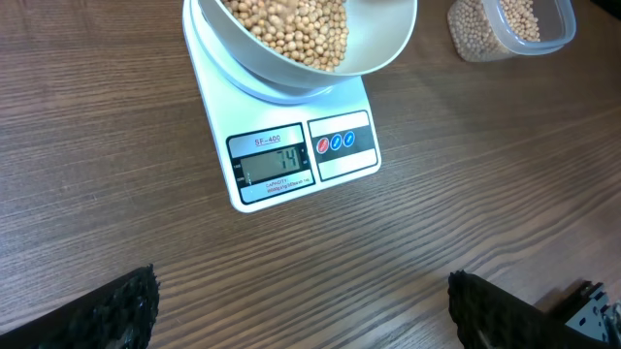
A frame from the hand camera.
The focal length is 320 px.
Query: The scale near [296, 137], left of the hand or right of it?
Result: Left, I think.
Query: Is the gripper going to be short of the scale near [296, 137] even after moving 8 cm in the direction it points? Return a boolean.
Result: True
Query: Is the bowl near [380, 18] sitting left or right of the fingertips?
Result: Right, as far as I can tell.
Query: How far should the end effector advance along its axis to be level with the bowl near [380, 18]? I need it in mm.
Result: Around 222 mm to go.
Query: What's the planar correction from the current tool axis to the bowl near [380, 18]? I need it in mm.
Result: Move 58 mm to the right and 74 mm up.
